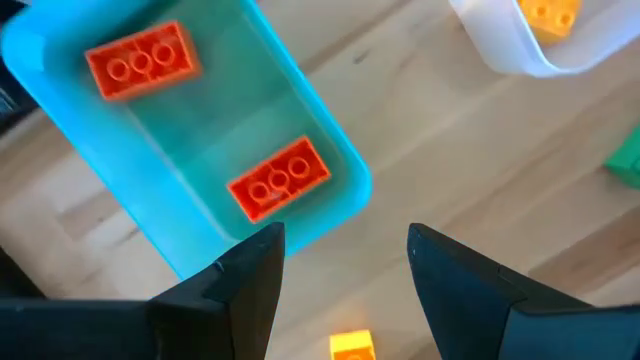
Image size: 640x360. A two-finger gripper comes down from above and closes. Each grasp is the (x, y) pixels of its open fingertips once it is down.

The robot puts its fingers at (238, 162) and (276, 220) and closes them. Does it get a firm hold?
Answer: Yes

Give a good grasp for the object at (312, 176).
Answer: [[251, 159], [282, 213]]

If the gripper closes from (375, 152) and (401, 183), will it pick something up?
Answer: No

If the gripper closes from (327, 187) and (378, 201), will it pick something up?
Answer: Yes

